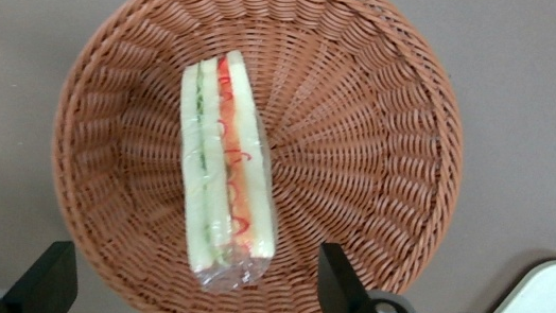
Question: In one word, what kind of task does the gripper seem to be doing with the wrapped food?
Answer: Grasping

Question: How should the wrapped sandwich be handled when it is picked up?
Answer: Grip it gently so that the soft bread isn't squashed.

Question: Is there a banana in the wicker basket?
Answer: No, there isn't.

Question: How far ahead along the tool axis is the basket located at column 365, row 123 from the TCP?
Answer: 0.166 m

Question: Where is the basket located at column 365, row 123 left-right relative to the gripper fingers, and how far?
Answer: right by 0.119 m

